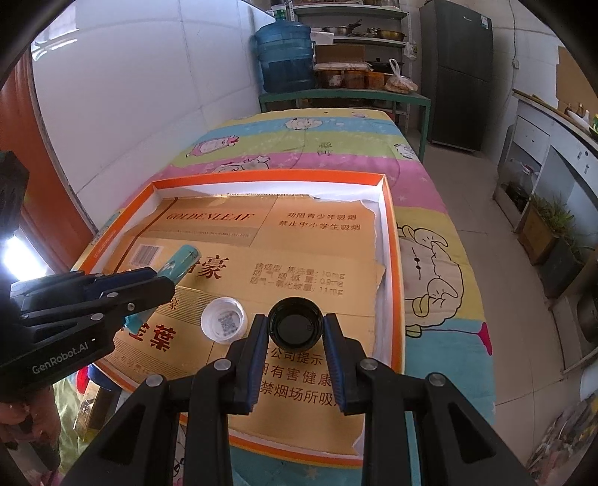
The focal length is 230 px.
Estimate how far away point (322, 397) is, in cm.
11.4
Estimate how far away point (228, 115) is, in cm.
65.6
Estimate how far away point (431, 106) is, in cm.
137.4
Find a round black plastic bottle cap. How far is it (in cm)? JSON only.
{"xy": [295, 324], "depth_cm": 12.3}
